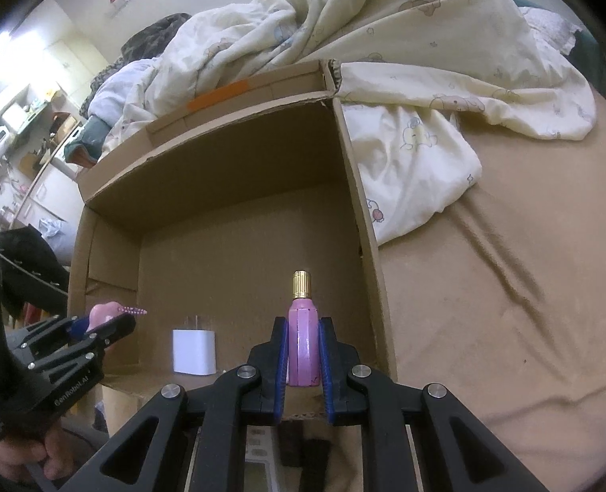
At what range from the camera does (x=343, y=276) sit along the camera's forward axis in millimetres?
204

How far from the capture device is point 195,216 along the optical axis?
0.266m

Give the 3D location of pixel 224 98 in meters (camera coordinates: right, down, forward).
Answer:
(-0.111, -0.212, 0.291)

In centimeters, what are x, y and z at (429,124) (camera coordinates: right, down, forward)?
(13.7, -13.6, 21.9)

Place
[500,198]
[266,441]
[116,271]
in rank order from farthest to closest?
[116,271], [500,198], [266,441]

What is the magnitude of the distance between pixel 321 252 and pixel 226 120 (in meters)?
0.136

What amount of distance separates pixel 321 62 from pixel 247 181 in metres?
0.192

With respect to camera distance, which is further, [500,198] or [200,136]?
[500,198]

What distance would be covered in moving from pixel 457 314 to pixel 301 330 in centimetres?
13.5

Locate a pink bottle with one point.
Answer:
(303, 345)

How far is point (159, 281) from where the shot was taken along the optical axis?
0.834 feet

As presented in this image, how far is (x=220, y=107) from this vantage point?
29.8cm

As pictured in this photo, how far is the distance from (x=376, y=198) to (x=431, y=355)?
0.476ft

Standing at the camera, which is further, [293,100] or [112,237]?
[112,237]

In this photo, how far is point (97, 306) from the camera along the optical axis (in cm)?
15.5

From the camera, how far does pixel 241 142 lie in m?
0.175

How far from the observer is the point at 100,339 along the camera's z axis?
4.97 inches

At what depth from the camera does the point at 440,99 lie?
21.0 cm
